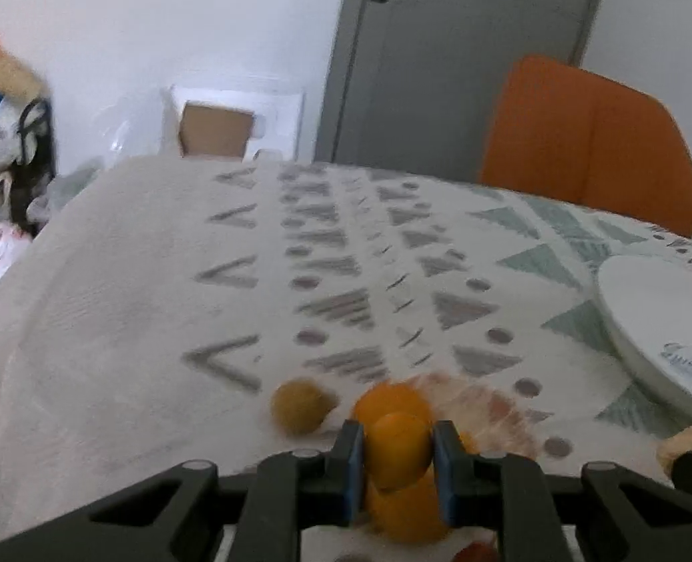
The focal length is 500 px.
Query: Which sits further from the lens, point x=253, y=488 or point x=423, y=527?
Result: Point x=423, y=527.
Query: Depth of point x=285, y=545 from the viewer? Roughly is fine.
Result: 3 in.
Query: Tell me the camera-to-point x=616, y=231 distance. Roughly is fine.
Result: 20 in.
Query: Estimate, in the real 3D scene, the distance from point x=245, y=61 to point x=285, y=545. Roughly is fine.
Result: 67 in.
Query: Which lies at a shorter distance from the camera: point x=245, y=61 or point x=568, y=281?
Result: Point x=568, y=281.
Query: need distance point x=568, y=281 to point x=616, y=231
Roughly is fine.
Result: 7 in.
